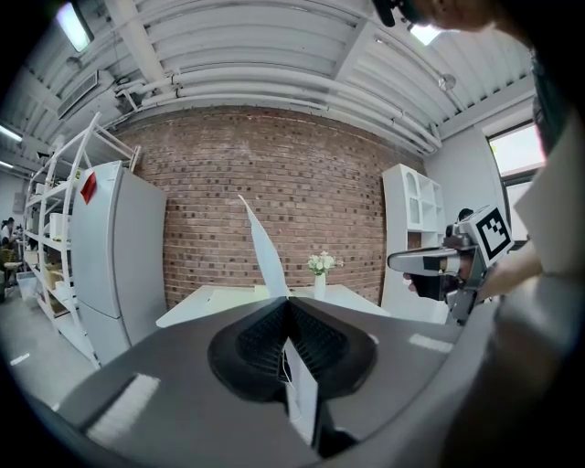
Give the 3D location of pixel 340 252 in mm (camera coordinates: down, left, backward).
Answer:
(197, -475, -1253)

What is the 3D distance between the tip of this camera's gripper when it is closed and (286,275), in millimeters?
1082

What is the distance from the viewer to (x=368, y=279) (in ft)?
4.307

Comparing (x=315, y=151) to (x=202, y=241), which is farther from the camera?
(x=315, y=151)

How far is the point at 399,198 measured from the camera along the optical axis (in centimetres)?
113.0

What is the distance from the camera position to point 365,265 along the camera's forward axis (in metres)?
1.307

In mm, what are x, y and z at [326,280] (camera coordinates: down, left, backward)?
(447, -338, -1215)

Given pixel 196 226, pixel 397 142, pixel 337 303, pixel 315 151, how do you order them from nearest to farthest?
pixel 337 303 < pixel 196 226 < pixel 315 151 < pixel 397 142

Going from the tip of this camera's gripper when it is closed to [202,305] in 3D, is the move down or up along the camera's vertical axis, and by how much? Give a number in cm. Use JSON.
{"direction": "down", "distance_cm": 37.7}

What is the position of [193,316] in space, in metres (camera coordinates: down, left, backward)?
(0.422, 0.481, -0.537)

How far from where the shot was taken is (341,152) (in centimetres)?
131.2

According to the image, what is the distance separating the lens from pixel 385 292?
4.142ft

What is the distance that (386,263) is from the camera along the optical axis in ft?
4.468

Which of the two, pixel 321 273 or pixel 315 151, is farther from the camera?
pixel 315 151

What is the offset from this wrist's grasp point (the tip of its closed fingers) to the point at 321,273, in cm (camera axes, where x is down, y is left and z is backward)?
(21.9, -19.3, -75.3)

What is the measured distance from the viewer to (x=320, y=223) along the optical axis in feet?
4.013

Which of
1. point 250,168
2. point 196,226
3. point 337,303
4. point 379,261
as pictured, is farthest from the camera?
point 379,261

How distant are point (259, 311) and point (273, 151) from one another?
1.357m

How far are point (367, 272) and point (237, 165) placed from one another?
5.417 feet

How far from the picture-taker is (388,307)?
3.914 ft

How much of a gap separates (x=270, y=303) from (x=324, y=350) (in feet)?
0.161

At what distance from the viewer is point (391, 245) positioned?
4.023 ft

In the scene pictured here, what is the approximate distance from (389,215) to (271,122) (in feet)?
5.096

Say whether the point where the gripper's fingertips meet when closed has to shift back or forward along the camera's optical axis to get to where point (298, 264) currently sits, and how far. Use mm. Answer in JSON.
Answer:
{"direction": "forward", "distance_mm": 1058}

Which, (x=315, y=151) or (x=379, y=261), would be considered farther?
(x=379, y=261)

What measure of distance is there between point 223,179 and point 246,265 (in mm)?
756

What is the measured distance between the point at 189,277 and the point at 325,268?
42.92 inches
